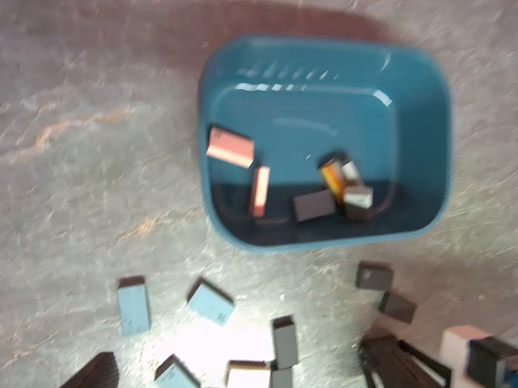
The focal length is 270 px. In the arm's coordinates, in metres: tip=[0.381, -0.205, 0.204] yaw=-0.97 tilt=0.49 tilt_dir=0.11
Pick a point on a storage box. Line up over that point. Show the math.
Storage box: at (421, 138)
Spot straight below the gripper: (203, 255)
Gap right in the picture: about 0.230 m
Gap up in the picture: about 0.116 m
Picture right, in the arm's axes = (cos(yaw), sin(yaw)) = (cos(-0.97), sin(-0.97)) = (0.565, -0.825)
Picture up, in the arm's axes = (-sin(yaw), cos(yaw)) = (0.825, 0.565)
Move = gap right * picture right + gap up * picture up = 0.230 * (0.565, -0.825) + 0.116 * (0.825, 0.565) = (0.226, -0.124) m
Target = tip + move = (0.381, -0.205) + (0.226, -0.124) = (0.607, -0.329) m
Length of the move = sqrt(0.226^2 + (-0.124)^2) = 0.258 m
Lined up to begin with (within 0.02 m)? 0.258 >= 0.02, so no
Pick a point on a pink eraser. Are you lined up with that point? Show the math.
Pink eraser: at (230, 146)
Spot straight below the gripper: (203, 255)
Gap right in the picture: about 0.025 m
Gap up in the picture: about 0.102 m
Picture right, in the arm's axes = (cos(yaw), sin(yaw)) = (cos(-0.97), sin(-0.97)) = (0.565, -0.825)
Picture up, in the arm's axes = (-sin(yaw), cos(yaw)) = (0.825, 0.565)
Move = gap right * picture right + gap up * picture up = 0.025 * (0.565, -0.825) + 0.102 * (0.825, 0.565) = (0.098, 0.037) m
Target = tip + move = (0.381, -0.205) + (0.098, 0.037) = (0.479, -0.168) m
Length of the move = sqrt(0.098^2 + 0.037^2) = 0.105 m
Lined up (within 0.02 m)? 0.105 >= 0.02, so no
